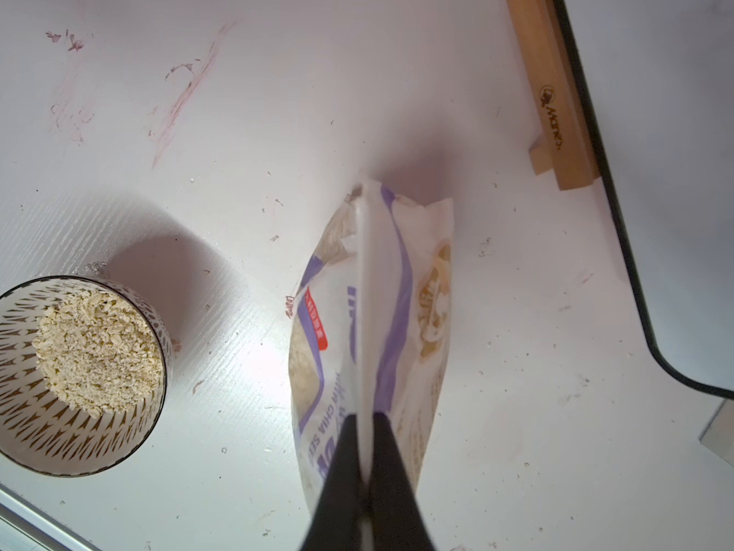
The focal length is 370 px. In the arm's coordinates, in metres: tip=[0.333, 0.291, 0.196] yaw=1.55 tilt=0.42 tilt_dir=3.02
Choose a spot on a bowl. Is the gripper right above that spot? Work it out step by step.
Bowl: pixel (15, 403)
Spot straight below the gripper: (352, 288)
Offset right in the image ≈ -0.213 m
Offset up in the image ≈ -0.060 m
Image right, in the arm's axes = (cos(yaw), sin(yaw)) = (cos(1.55), sin(1.55)) = (0.021, 1.000)
Image up, in the arm's axes = (-sin(yaw), cos(yaw)) = (-1.000, 0.021)
Move = offset right * image right + offset up * image up = -0.213 * (0.021, 1.000) + (-0.060) * (-1.000, 0.021) = (0.056, -0.214) m
New position = tip + move = (0.333, 0.291) + (0.056, -0.214) = (0.389, 0.077) m
Distance to move = sqrt(0.056^2 + (-0.214)^2) = 0.221 m
Lined up (within 0.02 m)? 0.221 >= 0.02, so no
